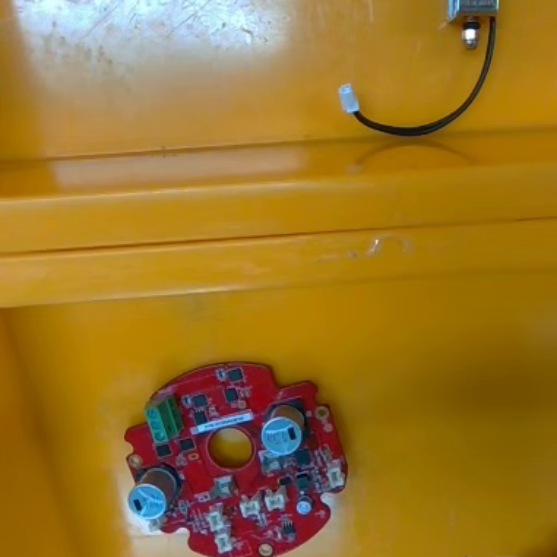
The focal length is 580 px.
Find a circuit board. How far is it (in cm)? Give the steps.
Location: (266, 505)
Edges: (172, 483), (335, 429)
Size in the image = √((335 − 172)² + (483 − 429)²) = 172 px
Physical size ≈ 7.4 cm
Depth = focal length × physical size ÷ size in the image = 580 × 7.4 ÷ 172 = 25.0 cm
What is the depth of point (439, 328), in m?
0.235
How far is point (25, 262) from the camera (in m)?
0.158
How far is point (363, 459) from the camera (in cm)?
25.6
